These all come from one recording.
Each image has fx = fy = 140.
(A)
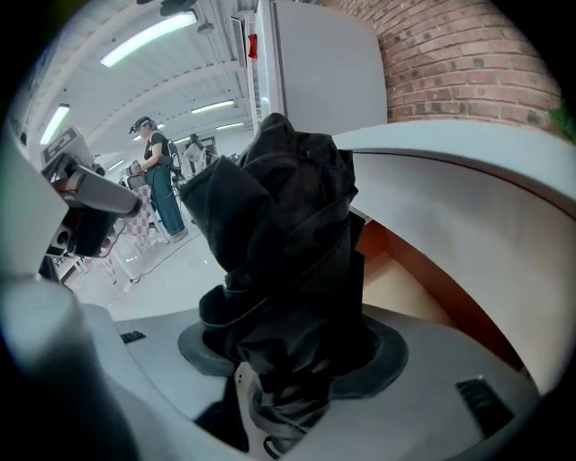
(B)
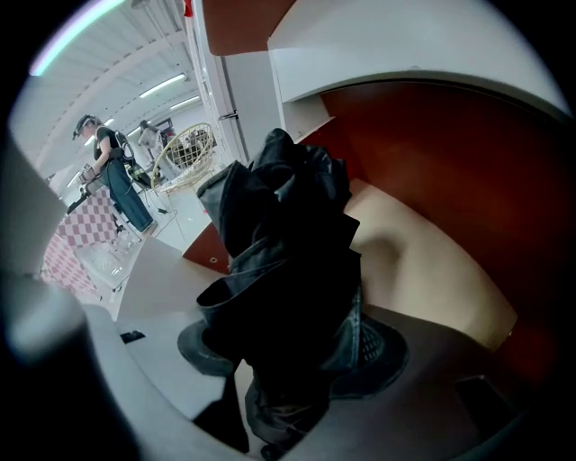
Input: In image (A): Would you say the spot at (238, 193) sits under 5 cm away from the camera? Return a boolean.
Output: false
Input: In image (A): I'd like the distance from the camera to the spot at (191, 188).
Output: The z-distance from the camera to the spot at (191, 188) is 7.1 cm.
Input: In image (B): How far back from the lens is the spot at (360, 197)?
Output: The distance between the lens and the spot at (360, 197) is 17.1 cm.
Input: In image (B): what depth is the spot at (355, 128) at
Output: In camera coordinates, the spot at (355, 128) has a depth of 11.7 cm.
